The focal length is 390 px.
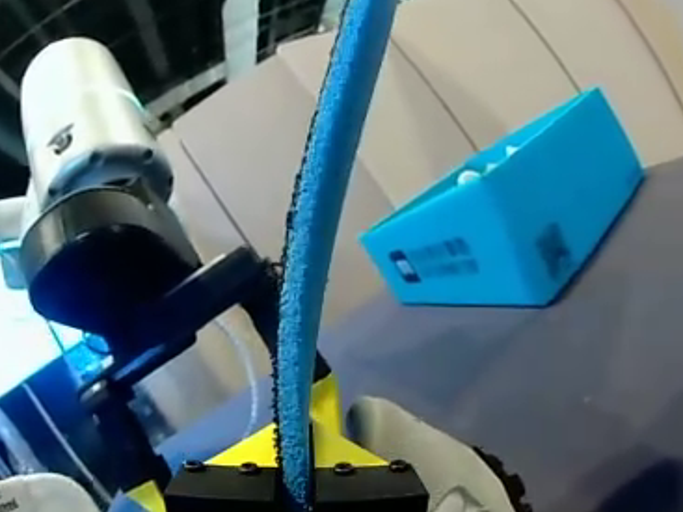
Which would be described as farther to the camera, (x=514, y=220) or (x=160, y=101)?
(x=160, y=101)

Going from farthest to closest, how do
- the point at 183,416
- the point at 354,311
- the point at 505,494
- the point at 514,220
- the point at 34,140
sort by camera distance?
1. the point at 183,416
2. the point at 354,311
3. the point at 514,220
4. the point at 34,140
5. the point at 505,494

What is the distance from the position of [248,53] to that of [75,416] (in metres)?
5.54

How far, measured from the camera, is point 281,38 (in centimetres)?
548.5

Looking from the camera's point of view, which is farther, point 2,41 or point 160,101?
point 160,101

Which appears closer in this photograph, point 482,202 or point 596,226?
point 482,202

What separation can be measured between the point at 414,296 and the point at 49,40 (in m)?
4.89

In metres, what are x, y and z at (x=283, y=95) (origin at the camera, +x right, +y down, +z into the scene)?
(-0.271, -0.801, 1.824)

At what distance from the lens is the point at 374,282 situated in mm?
1871

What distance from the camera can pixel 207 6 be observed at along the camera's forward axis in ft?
13.75

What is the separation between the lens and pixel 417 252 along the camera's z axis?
1.708 ft

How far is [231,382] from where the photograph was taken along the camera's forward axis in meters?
1.88

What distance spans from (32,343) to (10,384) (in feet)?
0.73

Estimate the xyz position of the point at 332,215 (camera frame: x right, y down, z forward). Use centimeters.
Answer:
(-0.2, -0.8, 7.6)

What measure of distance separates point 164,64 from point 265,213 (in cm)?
442.1

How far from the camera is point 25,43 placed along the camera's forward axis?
280.9cm

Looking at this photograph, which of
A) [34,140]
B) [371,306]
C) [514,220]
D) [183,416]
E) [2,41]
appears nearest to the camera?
[34,140]

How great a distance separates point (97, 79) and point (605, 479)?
1.322 feet

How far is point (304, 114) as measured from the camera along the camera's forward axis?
182.9cm

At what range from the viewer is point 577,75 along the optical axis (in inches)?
73.65

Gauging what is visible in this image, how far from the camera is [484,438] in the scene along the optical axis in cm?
23.7

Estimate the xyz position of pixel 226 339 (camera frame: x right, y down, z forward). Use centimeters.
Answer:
(-57.6, 41.9, 187.3)

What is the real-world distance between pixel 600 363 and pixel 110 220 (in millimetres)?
298
